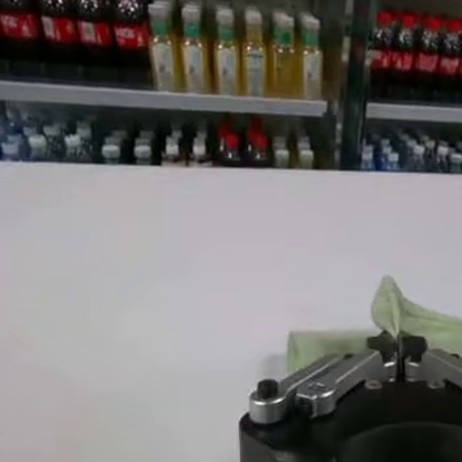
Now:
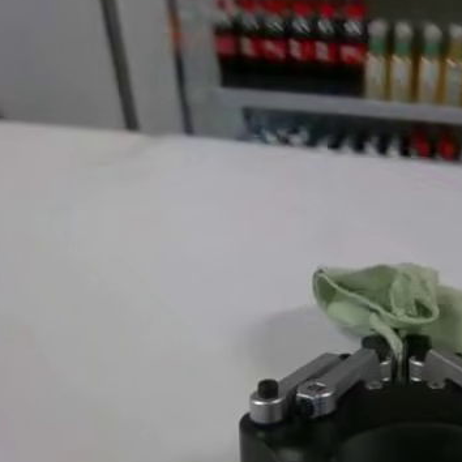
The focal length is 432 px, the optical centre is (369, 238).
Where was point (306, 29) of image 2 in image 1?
[63, 5]
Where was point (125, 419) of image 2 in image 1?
out of view
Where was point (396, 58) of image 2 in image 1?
[186, 43]
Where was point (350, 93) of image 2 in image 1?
[135, 83]
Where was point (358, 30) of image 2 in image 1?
[133, 9]
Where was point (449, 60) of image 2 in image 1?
[247, 46]
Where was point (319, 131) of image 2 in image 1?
[104, 126]
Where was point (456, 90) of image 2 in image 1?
[258, 79]
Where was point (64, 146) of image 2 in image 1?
out of view
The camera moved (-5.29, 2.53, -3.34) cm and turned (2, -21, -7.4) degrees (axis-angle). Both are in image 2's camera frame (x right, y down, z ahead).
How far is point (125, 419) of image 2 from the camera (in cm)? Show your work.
Match in image 1: out of view, so can't triangulate
Estimated depth ≈ 20.9 cm
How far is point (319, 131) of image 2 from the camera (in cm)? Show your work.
Match in image 1: (104, 126)
Lens distortion: small
Corrected for the turn = (104, 126) rotated by (-2, 21, 7.4) degrees = (302, 136)
Disparity in x = 302 − 319 = -17 px
Pixels from centre = 302 − 369 = -67 px
Depth = (focal length × move right − pixels from centre × move ahead) / disparity = (432 × (-5.29) − (-67) × (-3.34)) / (-17) = (-2285.28 − 223.78) / (-17) = -2509.06 / (-17) = 147.6 cm
